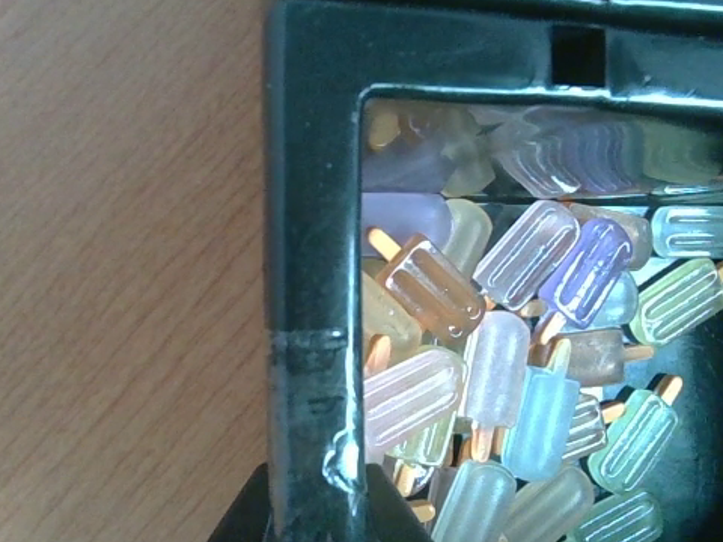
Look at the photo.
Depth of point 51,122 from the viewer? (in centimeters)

12 centimetres

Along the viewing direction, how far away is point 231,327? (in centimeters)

13 centimetres

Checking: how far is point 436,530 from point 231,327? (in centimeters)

7 centimetres

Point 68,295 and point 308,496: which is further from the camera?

point 68,295

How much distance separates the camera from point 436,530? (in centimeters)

14 centimetres

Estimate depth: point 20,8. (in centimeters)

12 centimetres

